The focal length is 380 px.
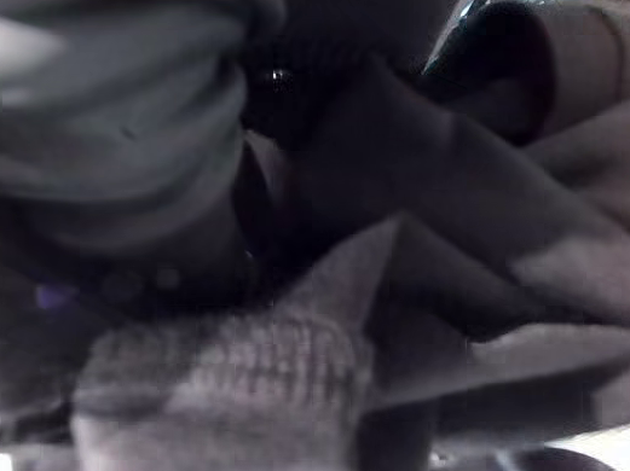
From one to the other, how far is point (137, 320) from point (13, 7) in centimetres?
4.3

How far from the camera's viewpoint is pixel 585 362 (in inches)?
2.78

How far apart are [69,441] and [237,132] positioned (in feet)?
0.188

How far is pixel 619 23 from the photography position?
83mm

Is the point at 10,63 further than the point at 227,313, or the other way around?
the point at 227,313

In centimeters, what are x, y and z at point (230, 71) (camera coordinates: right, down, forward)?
(-1.2, -2.3, 5.6)

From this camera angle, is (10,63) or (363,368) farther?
(363,368)

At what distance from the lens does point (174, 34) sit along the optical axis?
46 millimetres

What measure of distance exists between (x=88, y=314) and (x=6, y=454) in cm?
2.7

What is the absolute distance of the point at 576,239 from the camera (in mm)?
72

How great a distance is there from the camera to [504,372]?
6.8 centimetres

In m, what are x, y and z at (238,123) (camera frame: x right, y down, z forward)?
(-0.013, -0.018, 0.063)

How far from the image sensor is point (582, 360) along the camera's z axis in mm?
70

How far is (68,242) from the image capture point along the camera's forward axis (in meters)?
0.057

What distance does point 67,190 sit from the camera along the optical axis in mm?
52

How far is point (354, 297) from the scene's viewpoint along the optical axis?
0.214ft

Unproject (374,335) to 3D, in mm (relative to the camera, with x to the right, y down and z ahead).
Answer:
(10, 17, 66)

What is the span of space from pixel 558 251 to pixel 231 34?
6.5 cm
